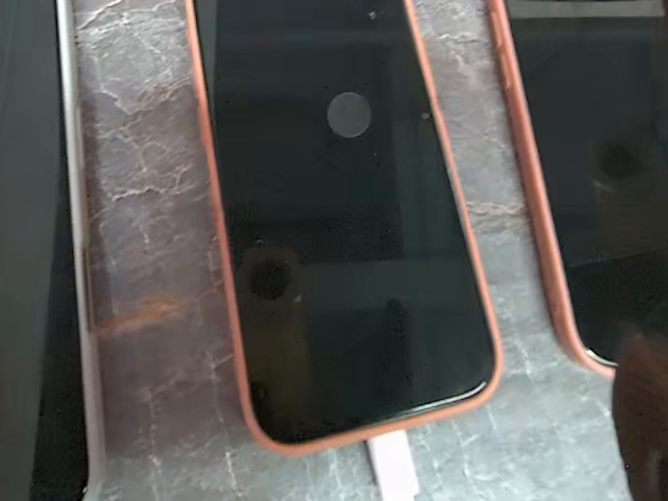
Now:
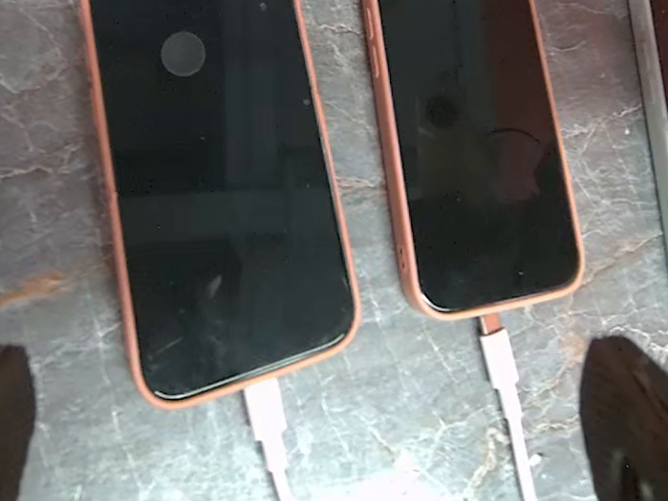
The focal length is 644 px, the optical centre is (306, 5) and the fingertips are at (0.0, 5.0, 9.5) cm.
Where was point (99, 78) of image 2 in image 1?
[205, 97]
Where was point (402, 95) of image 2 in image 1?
[541, 107]
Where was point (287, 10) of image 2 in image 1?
[399, 19]
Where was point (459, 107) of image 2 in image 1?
[641, 157]
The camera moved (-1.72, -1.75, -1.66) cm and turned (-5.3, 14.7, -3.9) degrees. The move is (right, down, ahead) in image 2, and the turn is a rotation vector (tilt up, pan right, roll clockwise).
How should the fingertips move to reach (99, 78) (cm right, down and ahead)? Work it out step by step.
In image 1: (205, 97)
Lens distortion: small
Corrected for the turn = (205, 97) rotated by (5.3, -14.7, 3.9) degrees = (22, 28)
Disparity in x = 22 − 99 = -77 px
Pixels from centre = 22 − 306 = -284 px
Depth = (focal length × move right − pixels from centre × move ahead) / disparity = (644 × (-1.72) − (-284) × (-1.66)) / (-77) = (-1107.68 − 471.44) / (-77) = -1579.12 / (-77) = 20.5 cm
Right of the camera = (x − centre x) × depth / focal length = (99 − 306) × 20.5 / 644 = -6.6 cm
Down from the camera = (y − centre y) × depth / focal length = (78 − 5) × 20.5 / 644 = 2.3 cm
Offset = (right, down, depth) − fingertips = (-6.6, 2.3, 20.5) − (0.0, 5.0, 9.5) = (-6.6, -2.7, 11.0) cm
Between the fingers? no
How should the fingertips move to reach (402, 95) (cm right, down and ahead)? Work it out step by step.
In image 1: (541, 107)
Lens distortion: small
Corrected for the turn = (541, 107) rotated by (5.3, -14.7, 3.9) degrees = (360, 52)
Disparity in y = 52 − 95 = -43 px
Pixels from centre = 52 − 5 = 47 px
Depth = (focal length × move down − pixels from centre × move ahead) / disparity = (644 × (-1.75) − 47 × (-1.66)) / (-43) = (-1127 − (-78.02)) / (-43) = -1048.98 / (-43) = 24.4 cm
Right of the camera ≈ 3.6 cm
Down from the camera ≈ 3.2 cm
Offset = (right, down, depth) − fingertips = (3.6, 3.2, 24.4) − (0.0, 5.0, 9.5) = (3.6, -1.8, 14.9) cm
Between the fingers? no
